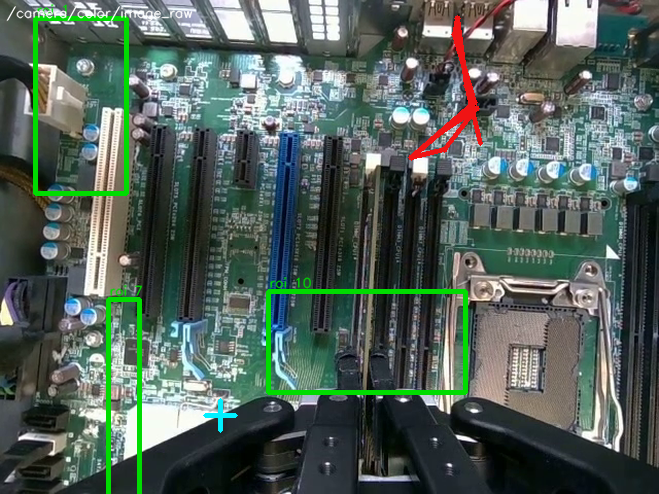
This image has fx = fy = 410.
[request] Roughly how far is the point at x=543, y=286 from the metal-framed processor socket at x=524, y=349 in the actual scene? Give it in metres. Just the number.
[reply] 0.030
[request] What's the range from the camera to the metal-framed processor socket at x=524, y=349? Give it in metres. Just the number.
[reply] 0.186
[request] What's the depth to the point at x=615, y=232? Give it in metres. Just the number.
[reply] 0.188
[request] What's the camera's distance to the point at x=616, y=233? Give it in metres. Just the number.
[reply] 0.188
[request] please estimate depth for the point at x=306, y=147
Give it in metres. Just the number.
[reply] 0.194
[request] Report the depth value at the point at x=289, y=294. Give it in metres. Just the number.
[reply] 0.190
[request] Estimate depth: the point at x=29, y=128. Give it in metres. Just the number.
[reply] 0.187
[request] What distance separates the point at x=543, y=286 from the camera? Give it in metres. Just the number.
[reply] 0.186
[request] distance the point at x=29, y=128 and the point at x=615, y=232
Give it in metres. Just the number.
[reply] 0.278
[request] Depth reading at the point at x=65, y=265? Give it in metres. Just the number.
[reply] 0.195
